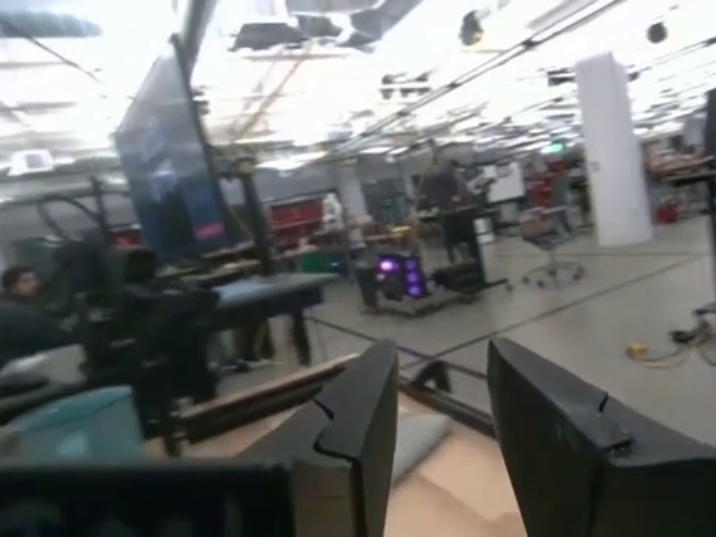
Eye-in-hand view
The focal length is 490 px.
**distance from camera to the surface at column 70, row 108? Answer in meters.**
5.109 meters

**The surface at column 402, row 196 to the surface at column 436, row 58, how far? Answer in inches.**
70.9 inches

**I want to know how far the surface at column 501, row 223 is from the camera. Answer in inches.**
237.6 inches

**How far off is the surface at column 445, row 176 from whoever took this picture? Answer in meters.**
5.174 meters

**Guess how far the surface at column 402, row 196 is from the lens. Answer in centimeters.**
597.3 centimeters

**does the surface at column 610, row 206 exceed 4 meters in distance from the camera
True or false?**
true

